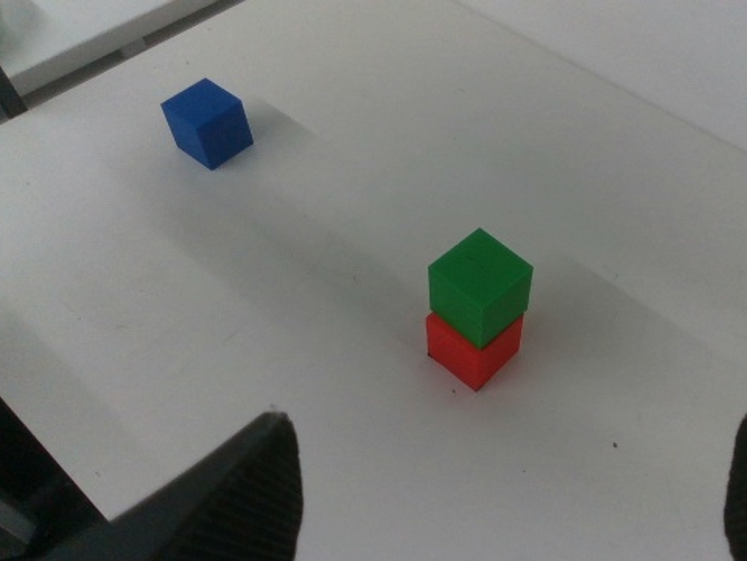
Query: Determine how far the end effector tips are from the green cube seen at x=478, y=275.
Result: Around 337 millimeters to the green cube seen at x=478, y=275.
